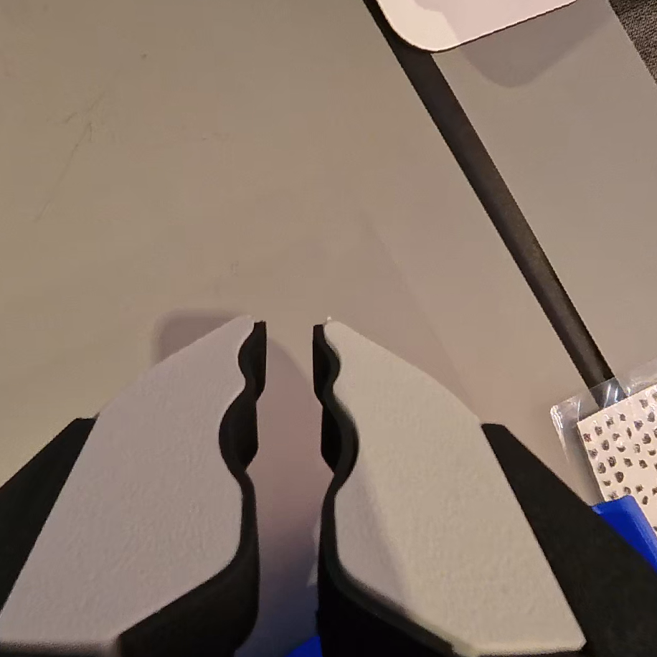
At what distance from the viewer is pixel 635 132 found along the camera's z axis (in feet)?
1.38

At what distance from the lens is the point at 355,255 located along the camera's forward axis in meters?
0.34

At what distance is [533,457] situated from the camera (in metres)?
0.09

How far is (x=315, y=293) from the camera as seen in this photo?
12.70 inches

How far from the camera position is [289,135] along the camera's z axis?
33.9 centimetres

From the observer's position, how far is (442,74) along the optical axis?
0.38m

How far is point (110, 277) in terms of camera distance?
29.0 centimetres

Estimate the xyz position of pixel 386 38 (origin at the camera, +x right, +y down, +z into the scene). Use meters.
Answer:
(0.033, -0.177, 0.377)

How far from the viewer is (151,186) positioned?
307mm

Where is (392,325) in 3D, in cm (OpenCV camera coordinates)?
(3.4, 0.0, 33.3)

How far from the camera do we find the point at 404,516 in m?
0.08
